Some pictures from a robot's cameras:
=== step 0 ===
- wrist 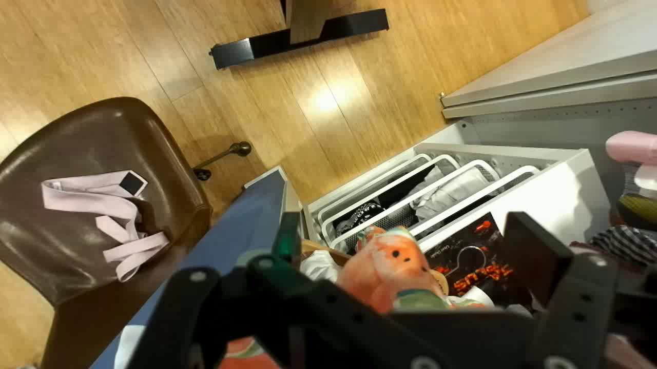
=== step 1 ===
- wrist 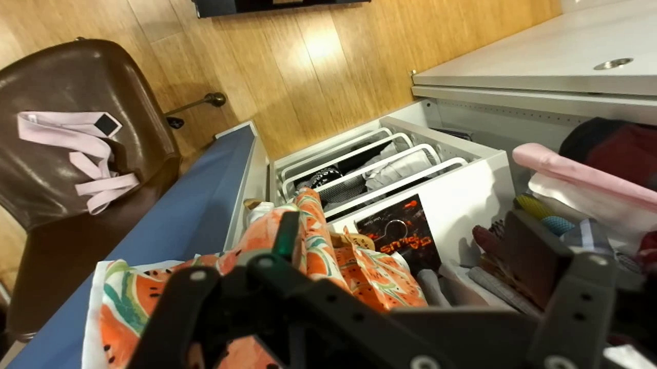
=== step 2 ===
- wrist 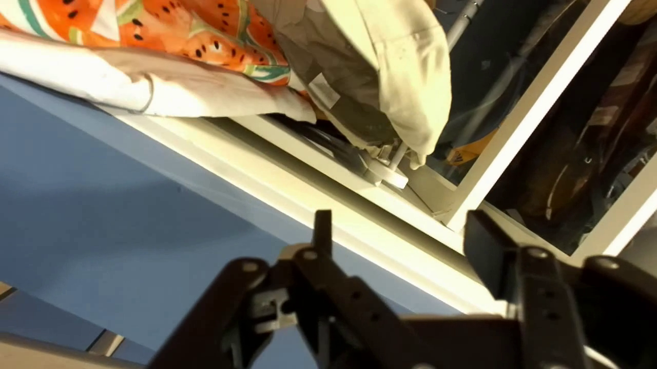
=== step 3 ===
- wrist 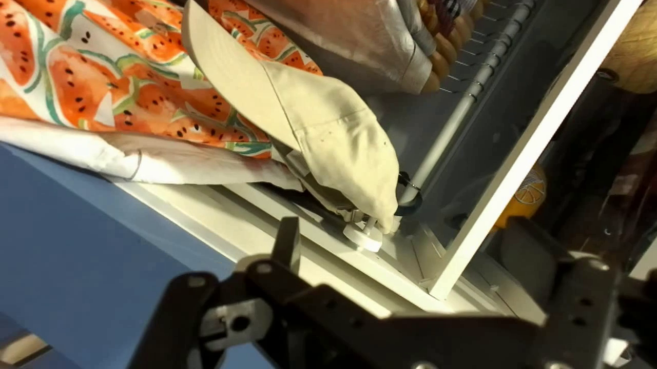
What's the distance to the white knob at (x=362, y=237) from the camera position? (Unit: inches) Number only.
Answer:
16.3
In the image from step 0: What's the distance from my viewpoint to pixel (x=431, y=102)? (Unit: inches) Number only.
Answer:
61.4
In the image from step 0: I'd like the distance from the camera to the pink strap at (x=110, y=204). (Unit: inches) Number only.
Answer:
40.0
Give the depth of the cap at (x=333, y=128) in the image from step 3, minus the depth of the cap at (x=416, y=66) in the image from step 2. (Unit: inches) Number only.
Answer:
1.9
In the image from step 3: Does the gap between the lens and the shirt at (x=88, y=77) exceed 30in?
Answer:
No.
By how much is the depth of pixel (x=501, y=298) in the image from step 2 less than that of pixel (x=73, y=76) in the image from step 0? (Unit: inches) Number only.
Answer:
49.0
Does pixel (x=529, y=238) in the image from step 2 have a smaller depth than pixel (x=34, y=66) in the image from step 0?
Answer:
Yes.
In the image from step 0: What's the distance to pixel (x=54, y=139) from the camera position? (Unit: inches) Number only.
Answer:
38.9
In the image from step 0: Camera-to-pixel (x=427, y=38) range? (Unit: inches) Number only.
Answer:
59.7
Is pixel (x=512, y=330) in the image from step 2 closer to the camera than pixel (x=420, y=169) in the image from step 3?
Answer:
Yes.
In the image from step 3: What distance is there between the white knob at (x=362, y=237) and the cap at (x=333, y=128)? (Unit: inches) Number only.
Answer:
5.7
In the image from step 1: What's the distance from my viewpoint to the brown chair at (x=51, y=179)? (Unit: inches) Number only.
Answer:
42.8
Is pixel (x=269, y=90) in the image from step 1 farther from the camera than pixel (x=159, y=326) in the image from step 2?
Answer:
Yes.
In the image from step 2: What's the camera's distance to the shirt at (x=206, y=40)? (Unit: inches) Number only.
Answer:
11.5
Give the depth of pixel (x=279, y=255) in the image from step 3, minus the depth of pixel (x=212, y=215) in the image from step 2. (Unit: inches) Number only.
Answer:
-4.9
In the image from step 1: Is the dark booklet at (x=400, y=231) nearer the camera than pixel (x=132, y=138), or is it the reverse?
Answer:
dark booklet at (x=400, y=231)
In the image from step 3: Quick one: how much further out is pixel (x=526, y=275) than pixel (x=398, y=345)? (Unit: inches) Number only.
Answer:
2.6
